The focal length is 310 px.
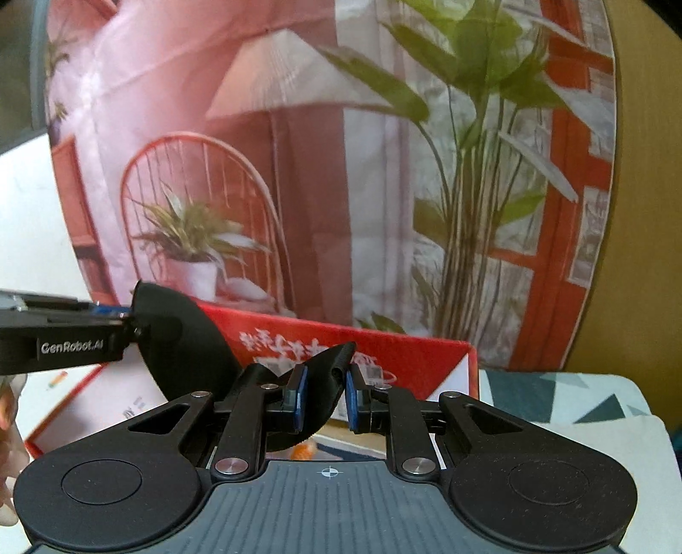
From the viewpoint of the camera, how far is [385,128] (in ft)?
1.22

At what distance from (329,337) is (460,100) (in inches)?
12.99

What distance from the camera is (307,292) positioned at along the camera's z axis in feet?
1.83

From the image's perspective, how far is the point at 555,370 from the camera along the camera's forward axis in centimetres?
44.2

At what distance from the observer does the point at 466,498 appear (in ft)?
0.15

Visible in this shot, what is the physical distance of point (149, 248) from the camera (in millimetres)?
619

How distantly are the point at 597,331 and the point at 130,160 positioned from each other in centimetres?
91.1

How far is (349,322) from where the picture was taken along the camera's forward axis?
561 mm

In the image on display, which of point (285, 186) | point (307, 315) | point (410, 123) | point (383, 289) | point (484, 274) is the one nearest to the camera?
point (410, 123)

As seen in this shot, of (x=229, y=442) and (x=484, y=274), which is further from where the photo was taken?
(x=484, y=274)

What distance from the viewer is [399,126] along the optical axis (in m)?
0.36

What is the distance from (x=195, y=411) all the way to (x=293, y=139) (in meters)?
0.42

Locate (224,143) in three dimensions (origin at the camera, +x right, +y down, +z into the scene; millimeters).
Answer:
(-160, -244, 446)

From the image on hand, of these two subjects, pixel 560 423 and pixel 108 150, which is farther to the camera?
pixel 108 150

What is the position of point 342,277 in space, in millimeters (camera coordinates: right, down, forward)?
(26, -33, 521)

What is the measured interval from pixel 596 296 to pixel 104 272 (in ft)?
3.55

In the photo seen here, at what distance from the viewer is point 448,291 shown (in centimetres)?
46.3
